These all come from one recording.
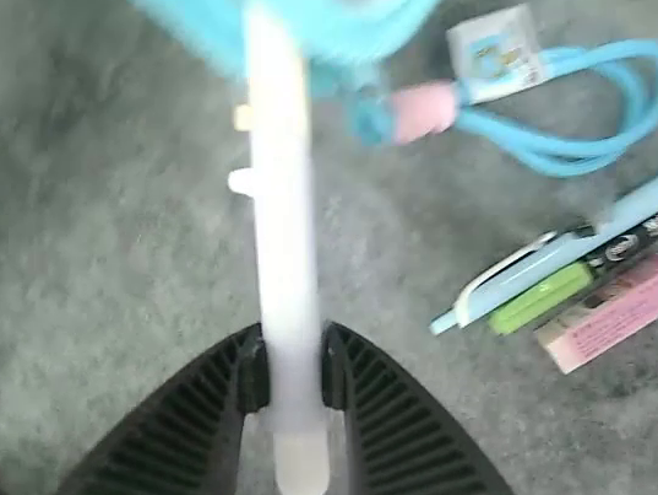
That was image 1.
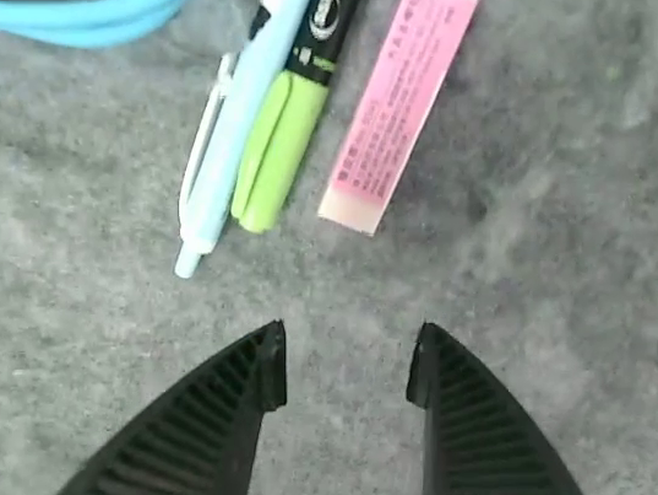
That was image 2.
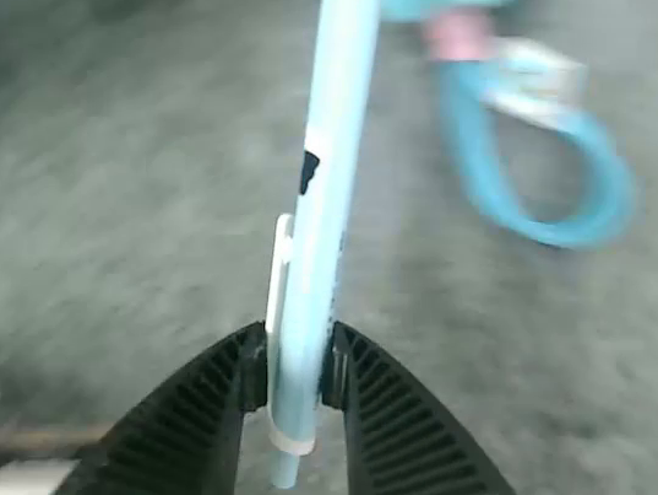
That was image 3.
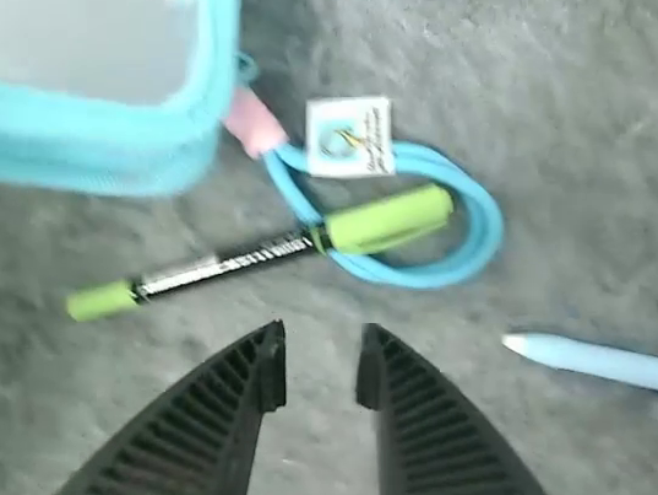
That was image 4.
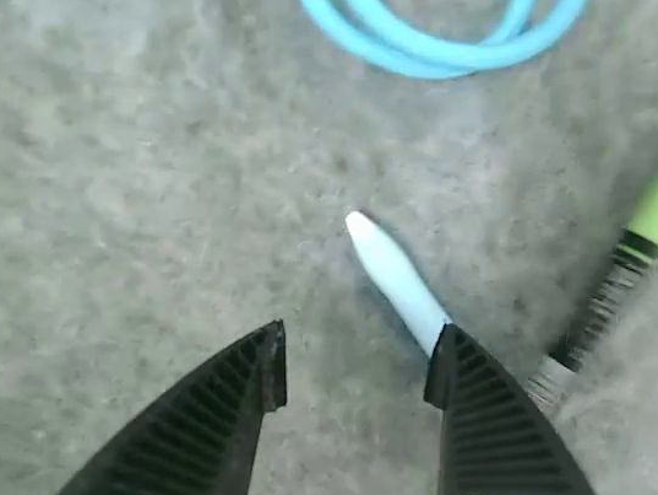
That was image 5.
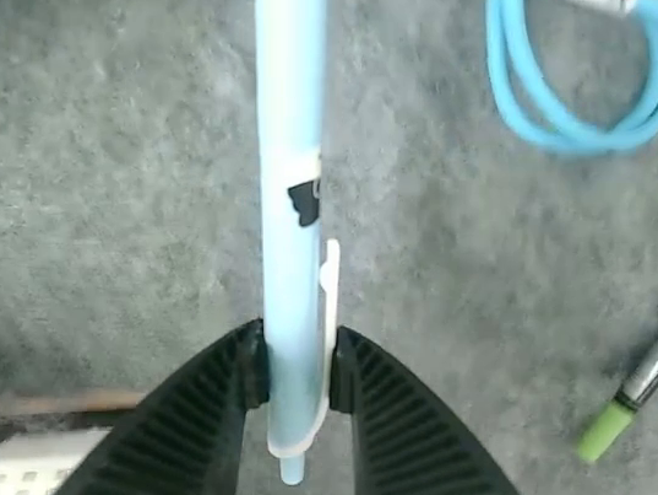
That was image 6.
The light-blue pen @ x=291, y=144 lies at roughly 97 mm from the camera.
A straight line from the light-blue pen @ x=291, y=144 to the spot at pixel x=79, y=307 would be 137 mm long.
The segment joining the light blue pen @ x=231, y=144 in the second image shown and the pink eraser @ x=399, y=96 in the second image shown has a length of 45 mm.
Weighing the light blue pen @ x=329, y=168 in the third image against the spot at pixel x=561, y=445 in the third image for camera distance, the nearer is the light blue pen @ x=329, y=168 in the third image.
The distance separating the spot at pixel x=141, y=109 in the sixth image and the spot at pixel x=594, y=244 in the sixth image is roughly 163 mm.
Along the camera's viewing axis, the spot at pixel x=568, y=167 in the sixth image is 191 mm out.
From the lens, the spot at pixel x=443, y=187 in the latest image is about 191 mm away.
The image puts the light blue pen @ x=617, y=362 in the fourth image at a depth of 197 mm.
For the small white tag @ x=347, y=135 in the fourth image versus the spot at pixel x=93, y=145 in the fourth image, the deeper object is the small white tag @ x=347, y=135 in the fourth image.
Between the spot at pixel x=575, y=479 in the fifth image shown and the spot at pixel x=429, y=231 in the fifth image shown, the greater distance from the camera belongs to the spot at pixel x=429, y=231 in the fifth image shown.
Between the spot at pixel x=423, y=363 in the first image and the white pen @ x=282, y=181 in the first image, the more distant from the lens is the spot at pixel x=423, y=363 in the first image.
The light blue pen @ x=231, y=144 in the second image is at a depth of 144 mm.
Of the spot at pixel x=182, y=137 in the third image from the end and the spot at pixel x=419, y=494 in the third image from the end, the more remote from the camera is the spot at pixel x=182, y=137 in the third image from the end.
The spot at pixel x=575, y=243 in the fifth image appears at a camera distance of 161 mm.
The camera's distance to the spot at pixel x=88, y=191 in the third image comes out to 196 mm.
